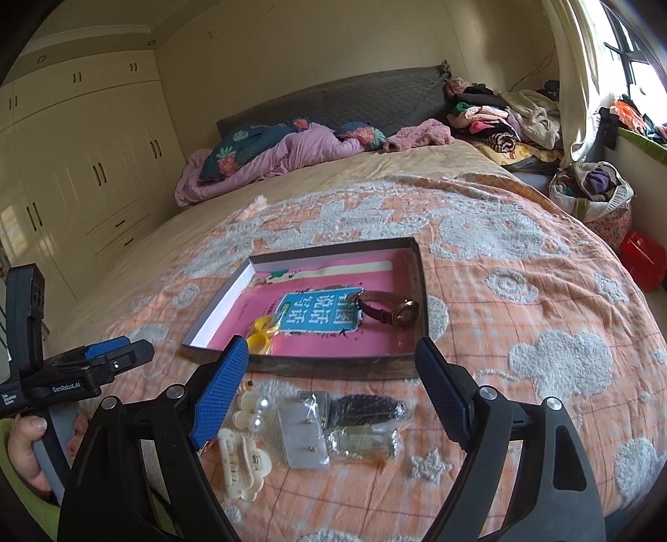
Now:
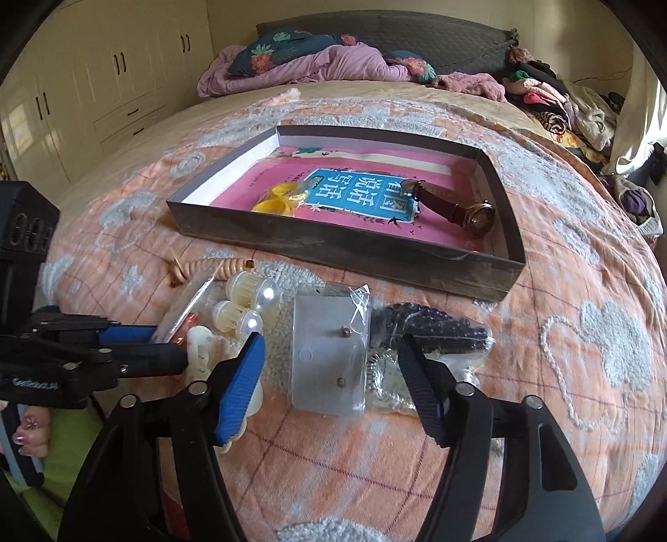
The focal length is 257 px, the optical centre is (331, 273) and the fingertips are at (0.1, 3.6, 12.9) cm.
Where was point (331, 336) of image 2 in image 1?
[301, 424]
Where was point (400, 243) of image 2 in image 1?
[340, 360]
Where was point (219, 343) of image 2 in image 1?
[238, 437]
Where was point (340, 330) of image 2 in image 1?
[305, 421]
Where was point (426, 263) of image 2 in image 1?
[365, 365]
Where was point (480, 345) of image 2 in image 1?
[393, 416]
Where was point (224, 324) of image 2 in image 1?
[240, 425]
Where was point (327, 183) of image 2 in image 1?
[293, 308]
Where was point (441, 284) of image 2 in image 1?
[376, 376]
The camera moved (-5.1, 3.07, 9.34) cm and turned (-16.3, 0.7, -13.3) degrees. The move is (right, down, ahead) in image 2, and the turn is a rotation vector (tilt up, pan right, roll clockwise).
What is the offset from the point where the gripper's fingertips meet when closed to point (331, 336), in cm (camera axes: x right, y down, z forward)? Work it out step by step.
Same point in image 1: (301, 424)
Lens distortion: too large to triangulate
Depth by eye: about 12.8 cm
Right of the camera = (x - centre x) * depth / focal length = (331 - 331) * 12.8 / 257 = 0.0 cm
Down from the camera = (y - centre y) * depth / focal length = (336 - 273) * 12.8 / 257 = 3.1 cm
From the fingertips = (right, down, depth) - fingertips = (0.0, 3.1, 12.8) - (0.1, 3.6, 12.9) = (-0.1, -0.5, -0.1) cm
If I closed now, would that point be between the fingertips? yes
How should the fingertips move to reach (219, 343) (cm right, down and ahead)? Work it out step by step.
Same point in image 1: (238, 437)
Lens distortion: too large to triangulate
Depth by eye: about 13.3 cm
Right of the camera: about -6.4 cm
Down from the camera: about 4.0 cm
From the fingertips = (right, down, depth) - fingertips = (-6.4, 4.0, 13.3) - (0.1, 3.6, 12.9) = (-6.5, 0.4, 0.4) cm
If I closed now, would that point be between the fingertips? no
